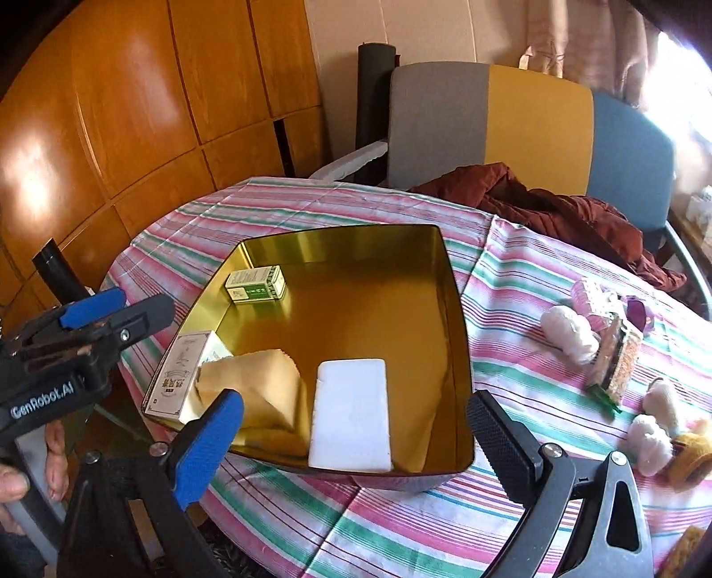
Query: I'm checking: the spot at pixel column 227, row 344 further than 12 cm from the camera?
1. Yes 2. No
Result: 1.
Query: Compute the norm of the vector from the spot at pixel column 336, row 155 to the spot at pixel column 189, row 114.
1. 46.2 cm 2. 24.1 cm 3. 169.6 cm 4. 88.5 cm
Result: 4.
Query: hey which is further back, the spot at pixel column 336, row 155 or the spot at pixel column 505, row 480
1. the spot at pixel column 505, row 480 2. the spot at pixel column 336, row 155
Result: 2.
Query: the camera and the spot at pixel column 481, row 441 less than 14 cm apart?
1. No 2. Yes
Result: 2.
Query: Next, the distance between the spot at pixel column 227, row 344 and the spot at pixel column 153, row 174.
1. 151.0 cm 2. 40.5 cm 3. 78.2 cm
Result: 3.
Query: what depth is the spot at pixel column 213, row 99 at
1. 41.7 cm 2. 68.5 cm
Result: 2.
